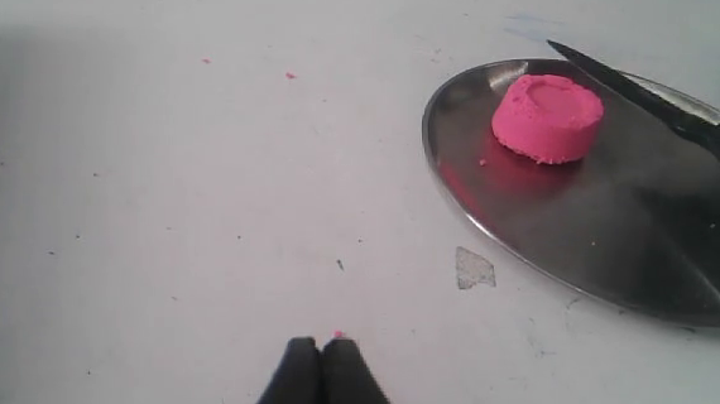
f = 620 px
Right or left — which way should the gripper go to back away from the plate @ (620, 224)?
Left

Which way in the frame, right or left, does the pink dough @ (547, 116) need to be nudged to align with the gripper?
Left

Considering only the image's vertical axis, to reach the pink dough @ (547, 116), which way does the plate @ (620, 224) need to move?
Up

